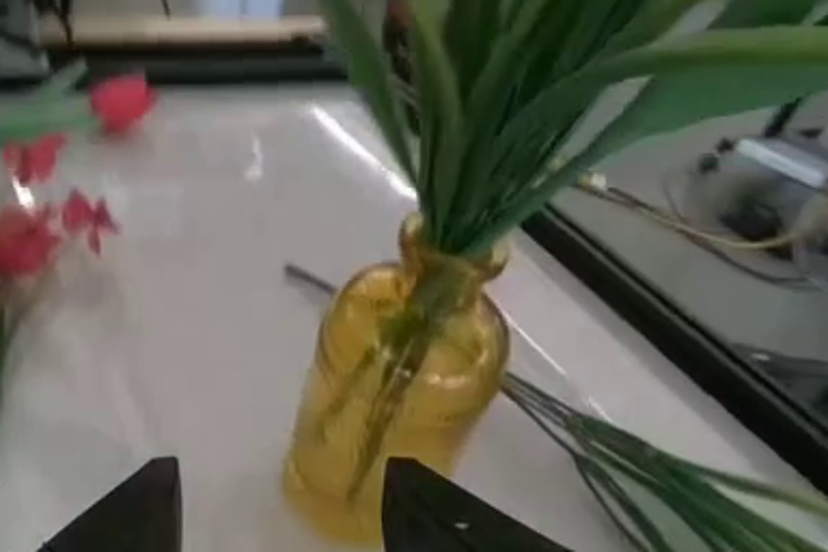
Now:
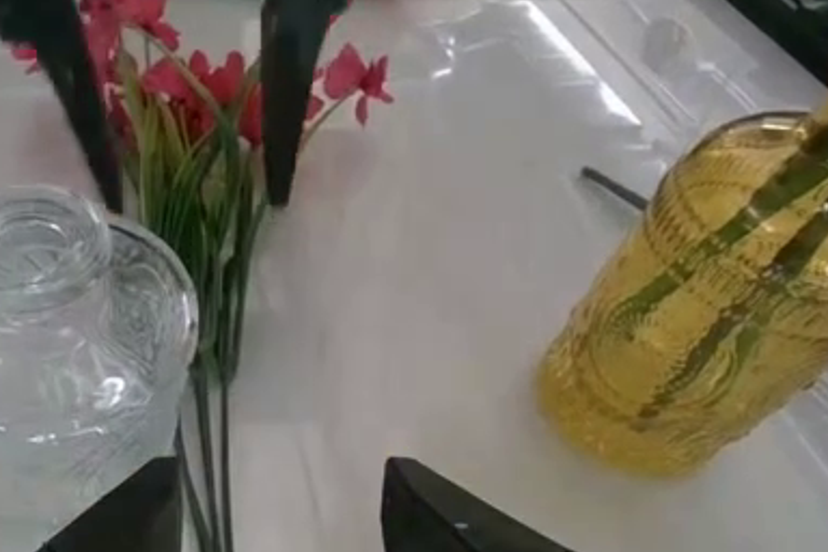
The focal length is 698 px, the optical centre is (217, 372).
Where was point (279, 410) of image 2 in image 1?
[31, 500]
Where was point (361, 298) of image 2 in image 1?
[103, 396]
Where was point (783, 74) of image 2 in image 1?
hidden
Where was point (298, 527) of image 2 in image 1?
out of view
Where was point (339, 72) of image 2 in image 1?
[71, 212]
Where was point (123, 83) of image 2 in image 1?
out of view
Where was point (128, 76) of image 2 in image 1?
out of view
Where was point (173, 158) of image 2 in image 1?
out of view
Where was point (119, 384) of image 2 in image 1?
out of view
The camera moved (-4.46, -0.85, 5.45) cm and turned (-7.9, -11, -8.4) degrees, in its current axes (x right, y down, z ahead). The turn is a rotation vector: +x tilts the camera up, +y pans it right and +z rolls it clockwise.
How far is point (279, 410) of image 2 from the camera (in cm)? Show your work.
Match in image 1: (31, 500)
Lens distortion: small
Corrected for the turn = (31, 500) rotated by (7.9, 11, 8.4) degrees = (161, 382)
Shift in x = 161 - 279 = -118 px
Pixels from centre = 161 - 217 = -56 px
Depth = (focal length * move right - pixels from centre * move ahead) / shift = (698 * (-4.46) - (-56) * 5.45) / (-118) = (-3113.08 - (-305.2)) / (-118) = -2807.88 / (-118) = 23.8 cm
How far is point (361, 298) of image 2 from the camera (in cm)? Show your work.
Match in image 1: (103, 396)
Lens distortion: small
Corrected for the turn = (103, 396) rotated by (7.9, 11, 8.4) degrees = (242, 293)
Shift in x = 242 - 361 = -119 px
Pixels from centre = 242 - 217 = 25 px
Depth = (focal length * move right - pixels from centre * move ahead) / shift = (698 * (-4.46) - 25 * 5.45) / (-119) = (-3113.08 - 136.25) / (-119) = -3249.33 / (-119) = 27.3 cm
